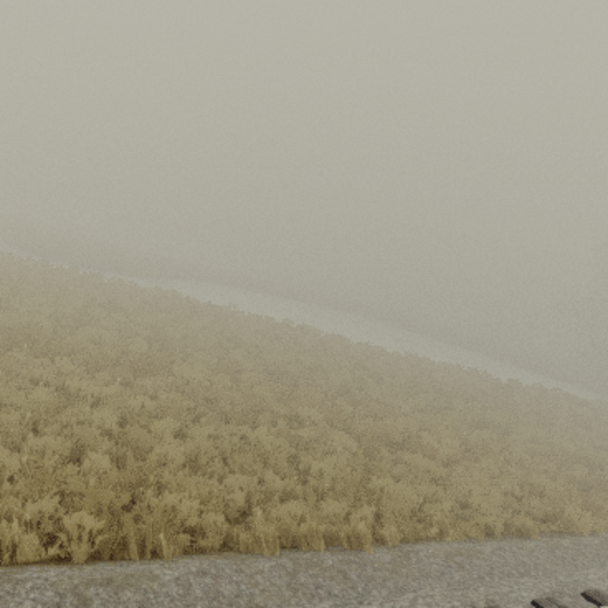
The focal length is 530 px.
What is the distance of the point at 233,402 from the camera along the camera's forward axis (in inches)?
497

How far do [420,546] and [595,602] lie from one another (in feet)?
6.75

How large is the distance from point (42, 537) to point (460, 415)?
1434cm

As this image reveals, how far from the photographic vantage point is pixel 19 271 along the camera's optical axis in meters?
20.6

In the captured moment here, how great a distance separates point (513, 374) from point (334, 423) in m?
33.7

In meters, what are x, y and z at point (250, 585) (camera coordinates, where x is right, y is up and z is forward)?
(-0.59, -2.86, 5.44)

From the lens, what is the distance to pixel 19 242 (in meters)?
34.8

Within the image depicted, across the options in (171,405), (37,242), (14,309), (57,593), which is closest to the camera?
(57,593)

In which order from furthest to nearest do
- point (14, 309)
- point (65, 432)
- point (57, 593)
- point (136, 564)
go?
point (14, 309) > point (65, 432) > point (136, 564) > point (57, 593)

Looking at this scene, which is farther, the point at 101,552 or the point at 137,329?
the point at 137,329

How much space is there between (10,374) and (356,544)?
282 inches

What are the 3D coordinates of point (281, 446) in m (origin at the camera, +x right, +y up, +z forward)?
(-0.49, -2.65, 9.91)

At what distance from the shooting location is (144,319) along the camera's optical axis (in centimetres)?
1785

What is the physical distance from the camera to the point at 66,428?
858 centimetres

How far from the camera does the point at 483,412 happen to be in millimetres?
19883

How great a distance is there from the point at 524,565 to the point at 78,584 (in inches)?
245

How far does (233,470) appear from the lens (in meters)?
8.80

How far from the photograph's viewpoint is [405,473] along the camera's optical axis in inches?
433

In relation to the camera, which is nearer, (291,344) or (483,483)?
(483,483)

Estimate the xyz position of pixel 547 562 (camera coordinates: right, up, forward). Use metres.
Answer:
(3.45, -3.76, 8.45)

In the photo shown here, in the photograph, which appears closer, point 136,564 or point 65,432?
point 136,564
